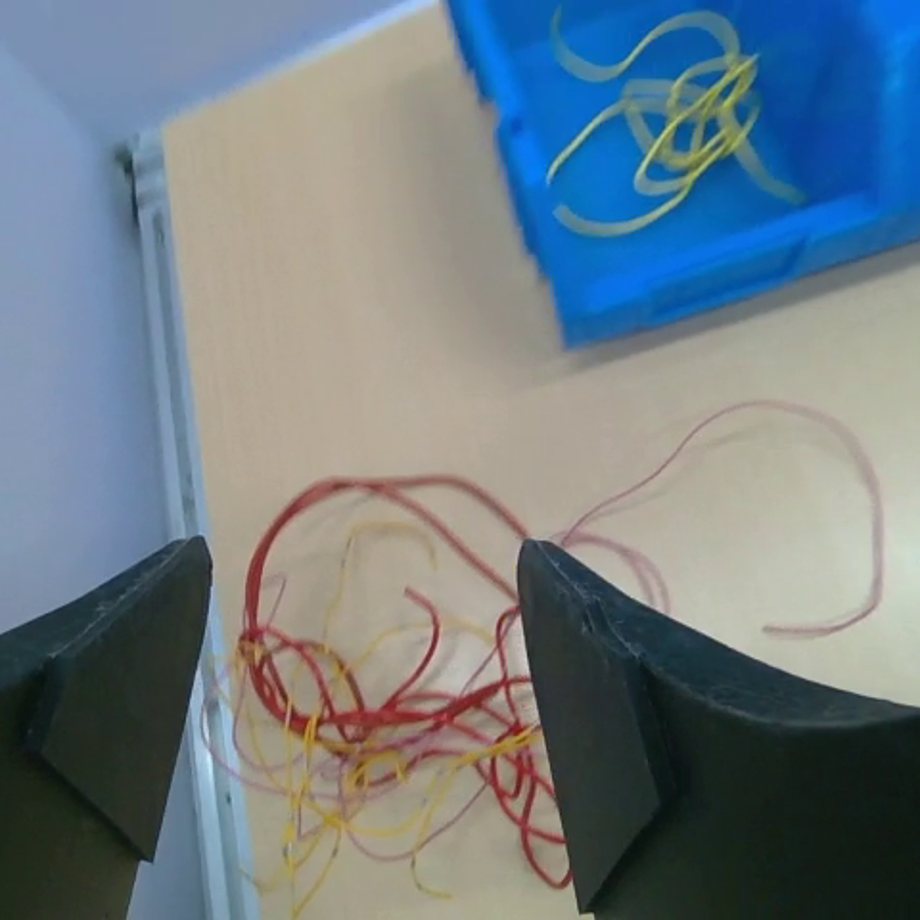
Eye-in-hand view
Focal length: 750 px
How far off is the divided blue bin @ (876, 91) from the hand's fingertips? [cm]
29.5
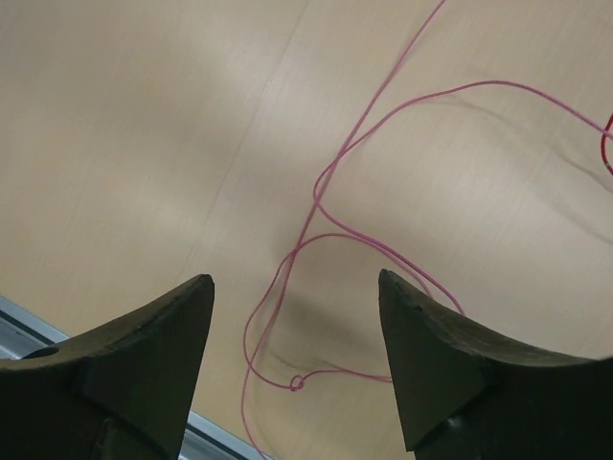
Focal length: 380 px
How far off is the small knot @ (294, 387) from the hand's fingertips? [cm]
9.4
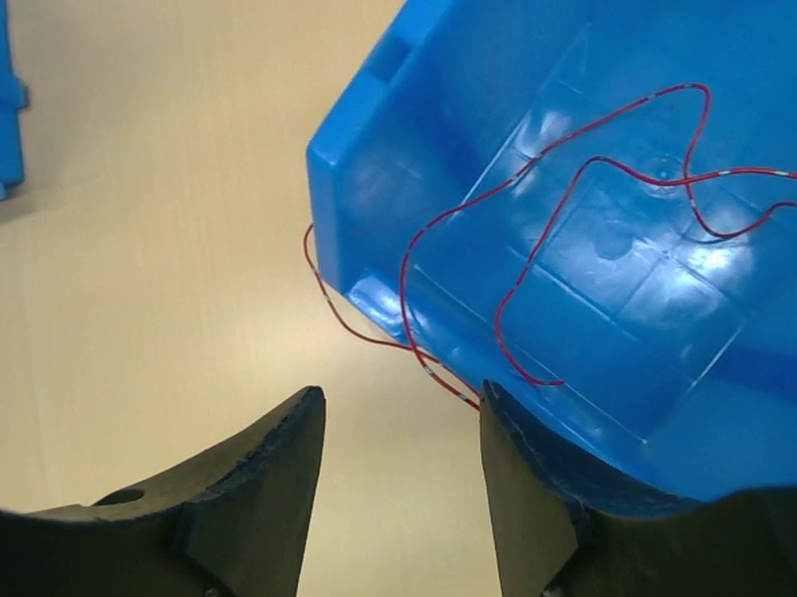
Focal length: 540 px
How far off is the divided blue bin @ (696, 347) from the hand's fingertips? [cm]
13.3
